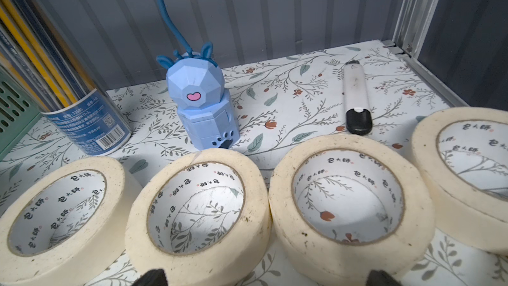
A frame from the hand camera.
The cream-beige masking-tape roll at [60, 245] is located 0.183 meters from the end effector's fingertips.
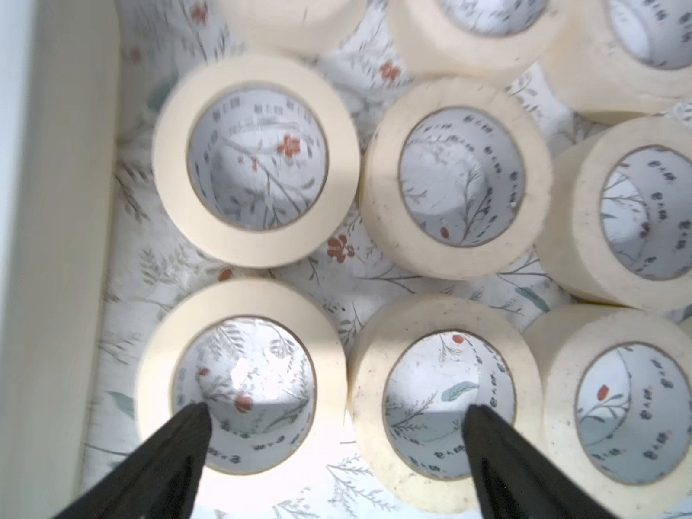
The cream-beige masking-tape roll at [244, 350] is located 0.122 meters from the end effector's fingertips.
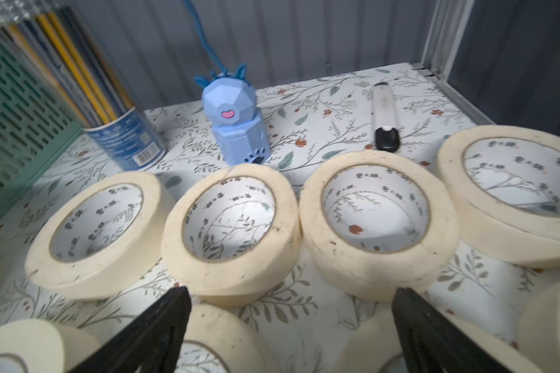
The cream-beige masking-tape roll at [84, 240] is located 0.257 meters from the end effector's fingertips.
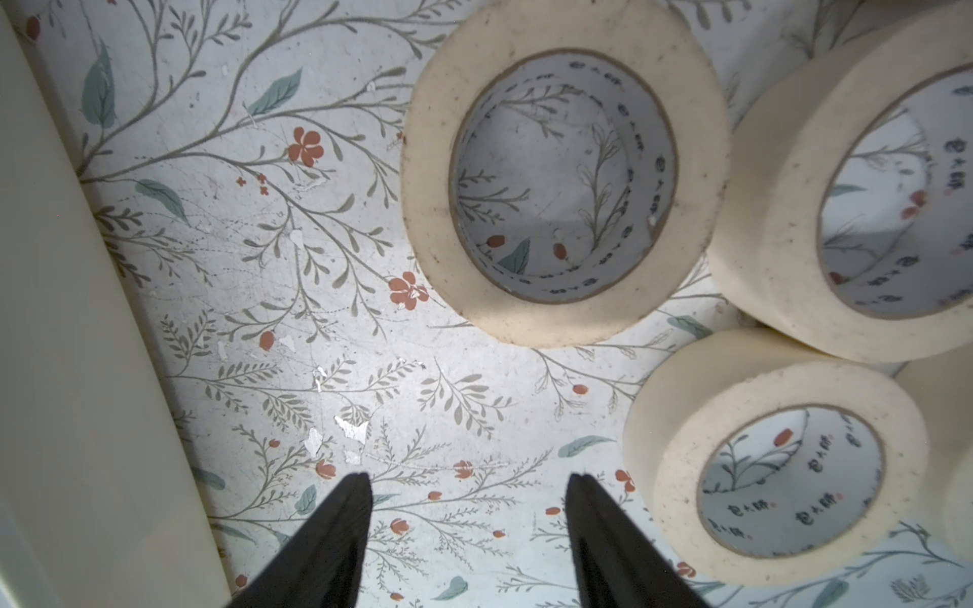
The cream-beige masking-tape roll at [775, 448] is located 0.203 meters from the end effector's fingertips.
